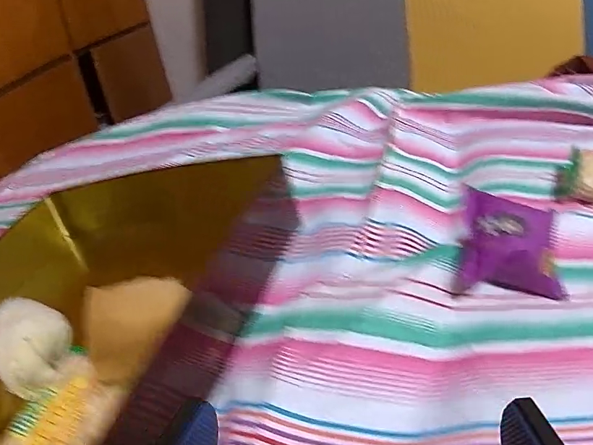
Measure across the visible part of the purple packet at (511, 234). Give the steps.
Physical span ≈ 4.7 cm
Edges: (508, 289), (513, 200)
Span in pixels = √((513 - 508)² + (289 - 200)²) = 89 px
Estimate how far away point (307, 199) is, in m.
0.33
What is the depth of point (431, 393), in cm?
18.8
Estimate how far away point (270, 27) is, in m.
0.91
